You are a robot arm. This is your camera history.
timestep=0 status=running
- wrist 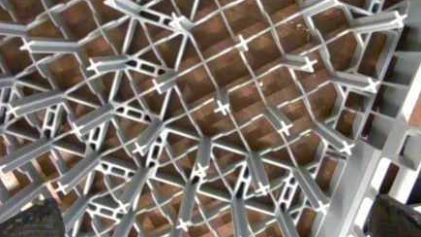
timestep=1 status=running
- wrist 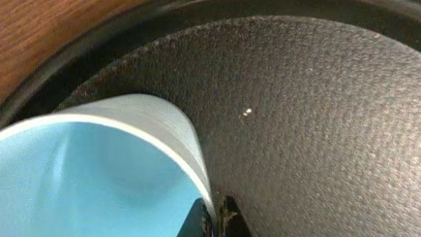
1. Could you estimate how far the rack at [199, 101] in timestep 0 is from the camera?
333 mm
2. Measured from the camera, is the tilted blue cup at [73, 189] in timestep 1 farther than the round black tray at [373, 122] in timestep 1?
No
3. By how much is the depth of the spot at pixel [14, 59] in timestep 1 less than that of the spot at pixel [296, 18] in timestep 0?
149 mm
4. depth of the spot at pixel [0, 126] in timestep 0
330 mm
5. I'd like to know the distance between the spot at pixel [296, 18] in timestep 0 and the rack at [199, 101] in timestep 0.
133 mm
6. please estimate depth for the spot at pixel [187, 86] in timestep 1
167 mm
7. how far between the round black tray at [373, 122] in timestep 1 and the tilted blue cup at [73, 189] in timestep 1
152 mm
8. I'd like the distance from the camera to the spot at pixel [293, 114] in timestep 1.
169 mm
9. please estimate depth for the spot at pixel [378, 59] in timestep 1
163 mm
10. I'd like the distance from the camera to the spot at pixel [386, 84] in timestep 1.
165 mm
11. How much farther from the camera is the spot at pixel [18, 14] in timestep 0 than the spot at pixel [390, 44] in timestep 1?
162 mm
